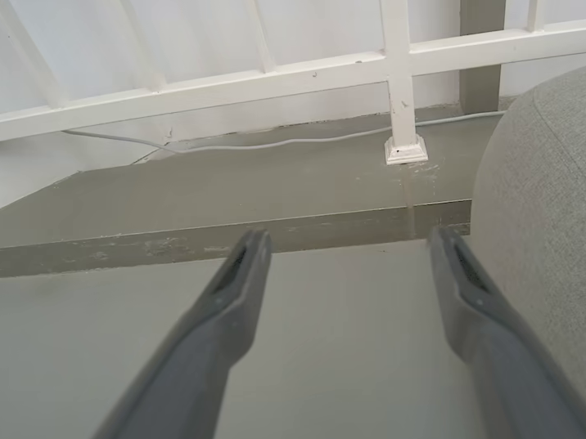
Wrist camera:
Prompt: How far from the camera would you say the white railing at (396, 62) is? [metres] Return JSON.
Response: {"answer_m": 0.579}

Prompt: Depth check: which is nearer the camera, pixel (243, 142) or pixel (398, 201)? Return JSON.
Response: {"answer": "pixel (398, 201)"}

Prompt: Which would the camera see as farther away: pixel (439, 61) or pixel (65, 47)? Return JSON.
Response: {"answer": "pixel (65, 47)"}

